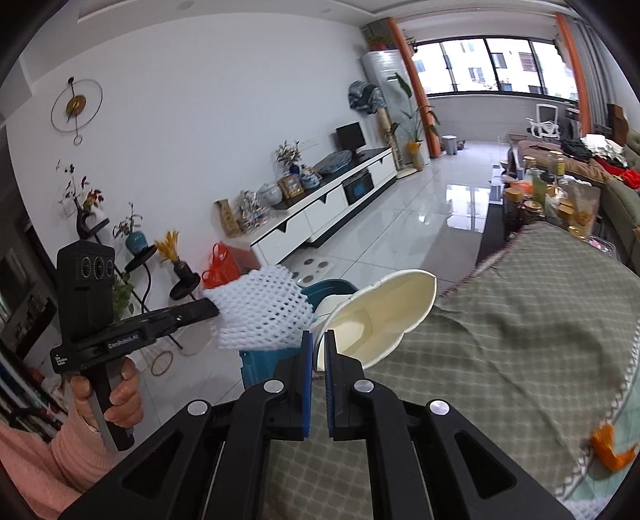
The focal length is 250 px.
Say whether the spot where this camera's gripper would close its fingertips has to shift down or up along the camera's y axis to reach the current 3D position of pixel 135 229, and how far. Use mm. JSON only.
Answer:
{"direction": "up", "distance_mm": 290}

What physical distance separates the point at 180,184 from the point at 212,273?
61.9cm

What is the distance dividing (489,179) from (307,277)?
208.7 centimetres

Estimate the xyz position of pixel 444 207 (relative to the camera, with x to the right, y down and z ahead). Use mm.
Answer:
(1040, -558, 1757)

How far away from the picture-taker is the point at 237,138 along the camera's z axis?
60.15 inches

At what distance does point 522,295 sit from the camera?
170 mm

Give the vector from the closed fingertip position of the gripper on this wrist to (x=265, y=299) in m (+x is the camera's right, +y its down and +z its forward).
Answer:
(-0.049, -0.014, 0.094)

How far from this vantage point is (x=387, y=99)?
231.2 cm

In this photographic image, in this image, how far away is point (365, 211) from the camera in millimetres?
2115

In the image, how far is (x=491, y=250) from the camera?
0.687 metres

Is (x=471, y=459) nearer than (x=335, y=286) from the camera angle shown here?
Yes

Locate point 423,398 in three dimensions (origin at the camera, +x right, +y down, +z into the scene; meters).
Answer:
(0.076, 0.087, 0.147)

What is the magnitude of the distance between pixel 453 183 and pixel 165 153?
2.480 m

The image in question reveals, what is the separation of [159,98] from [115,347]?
1.757 metres

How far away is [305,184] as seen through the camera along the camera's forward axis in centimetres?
179.2

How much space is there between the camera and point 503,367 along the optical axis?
13.8 centimetres

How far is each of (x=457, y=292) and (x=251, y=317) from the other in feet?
0.633

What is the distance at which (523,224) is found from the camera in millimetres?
666

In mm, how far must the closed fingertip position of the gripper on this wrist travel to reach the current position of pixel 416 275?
75

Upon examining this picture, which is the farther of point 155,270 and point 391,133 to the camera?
point 391,133

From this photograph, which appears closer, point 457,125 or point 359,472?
point 359,472

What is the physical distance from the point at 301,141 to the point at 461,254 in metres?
1.582

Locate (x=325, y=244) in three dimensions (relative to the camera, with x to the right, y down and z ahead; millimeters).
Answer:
(64, -236, 1846)

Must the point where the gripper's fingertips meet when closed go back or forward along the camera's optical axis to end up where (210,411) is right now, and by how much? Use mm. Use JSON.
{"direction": "back", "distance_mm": 64}

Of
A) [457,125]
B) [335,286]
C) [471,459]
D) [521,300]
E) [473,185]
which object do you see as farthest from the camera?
[457,125]

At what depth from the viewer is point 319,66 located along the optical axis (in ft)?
6.116

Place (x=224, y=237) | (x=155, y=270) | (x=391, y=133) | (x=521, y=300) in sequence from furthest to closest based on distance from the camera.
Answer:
(x=391, y=133) → (x=224, y=237) → (x=155, y=270) → (x=521, y=300)
